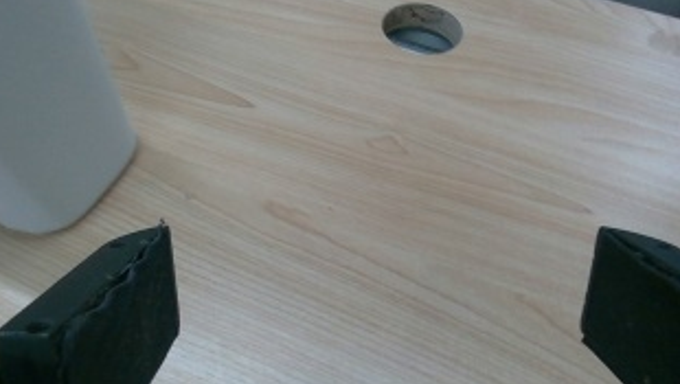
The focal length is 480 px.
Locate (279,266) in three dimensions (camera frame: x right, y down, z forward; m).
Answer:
(-0.026, 0.032, 0.202)

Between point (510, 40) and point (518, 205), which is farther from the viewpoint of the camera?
point (510, 40)

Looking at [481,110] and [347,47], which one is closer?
[481,110]

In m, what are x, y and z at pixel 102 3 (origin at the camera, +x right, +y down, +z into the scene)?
(-0.147, -0.116, 0.298)

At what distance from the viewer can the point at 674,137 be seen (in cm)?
25.7

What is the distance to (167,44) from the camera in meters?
0.279

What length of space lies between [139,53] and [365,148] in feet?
0.467

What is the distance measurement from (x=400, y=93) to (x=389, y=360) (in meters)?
0.147

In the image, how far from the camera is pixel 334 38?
290mm

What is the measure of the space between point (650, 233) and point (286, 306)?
0.562 feet

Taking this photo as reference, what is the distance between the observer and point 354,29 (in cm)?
29.5

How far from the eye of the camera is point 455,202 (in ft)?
0.740

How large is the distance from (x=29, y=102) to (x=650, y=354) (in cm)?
18.5

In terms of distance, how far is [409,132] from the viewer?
0.818 feet

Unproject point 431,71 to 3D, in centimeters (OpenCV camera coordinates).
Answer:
(5.2, -6.9, 27.7)

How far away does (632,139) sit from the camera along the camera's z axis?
0.835ft

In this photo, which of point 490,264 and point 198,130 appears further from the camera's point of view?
point 198,130

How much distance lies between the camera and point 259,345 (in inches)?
7.18

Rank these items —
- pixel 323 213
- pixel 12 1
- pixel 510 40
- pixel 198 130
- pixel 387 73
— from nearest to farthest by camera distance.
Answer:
pixel 12 1 < pixel 323 213 < pixel 198 130 < pixel 387 73 < pixel 510 40

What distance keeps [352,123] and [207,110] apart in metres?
0.076

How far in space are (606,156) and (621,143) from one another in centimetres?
1.5

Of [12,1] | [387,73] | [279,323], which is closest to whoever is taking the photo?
[12,1]

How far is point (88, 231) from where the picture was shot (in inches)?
8.16
